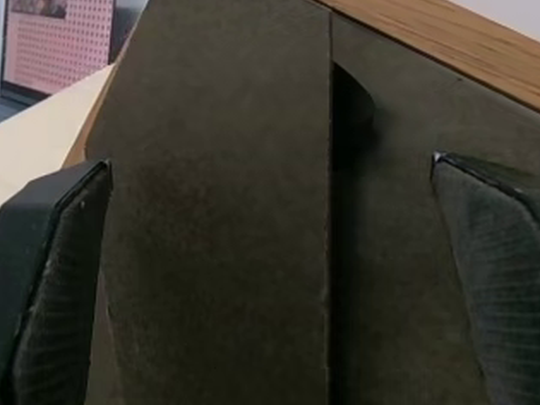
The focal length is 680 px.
Quick sanity check: the point at (518, 323) more than 5.7 centimeters out from the camera? Answer yes or no.
yes
How far away from the viewer does the point at (330, 160) sit?
11.1 centimeters
please estimate depth for the point at (456, 62)
11.1 centimeters
What distance is there between the point at (508, 218) and the point at (264, 215)?
4.0 centimeters
Please compute the straight-line distance between the point at (273, 235) and the point at (487, 247).
3.4 centimeters
Guess how far the point at (508, 218) is from the lens.
8.3 centimeters
What is the depth value of the point at (487, 247)?
8.8 centimeters
